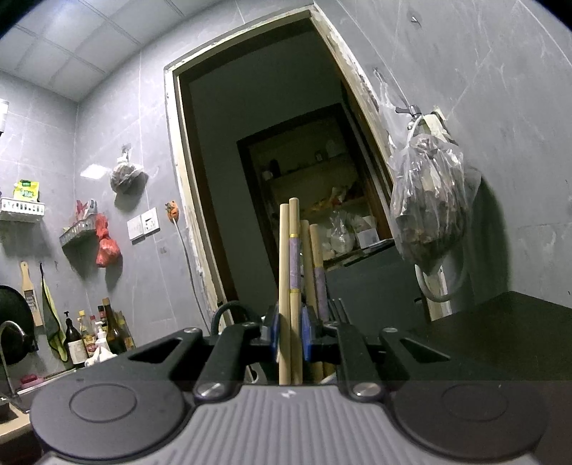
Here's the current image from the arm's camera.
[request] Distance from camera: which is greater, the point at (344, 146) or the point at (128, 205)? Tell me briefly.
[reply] It would be the point at (344, 146).
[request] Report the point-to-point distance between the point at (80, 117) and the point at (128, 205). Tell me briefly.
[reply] Looks like 882 mm.
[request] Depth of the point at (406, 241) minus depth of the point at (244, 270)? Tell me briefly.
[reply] Approximately -1564 mm.
